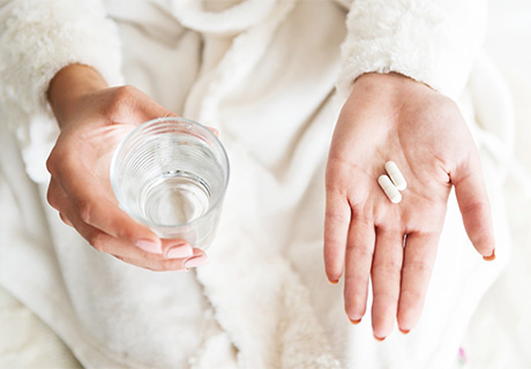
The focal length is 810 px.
the surface at (x=268, y=107) observed depth: 65.1 cm
the clear glass tumbler observed depth: 54.1 cm
the surface at (x=176, y=248) observed depth: 48.2 cm
the surface at (x=381, y=215) observed depth: 57.2 cm
the surface at (x=46, y=112) observed depth: 60.9 cm
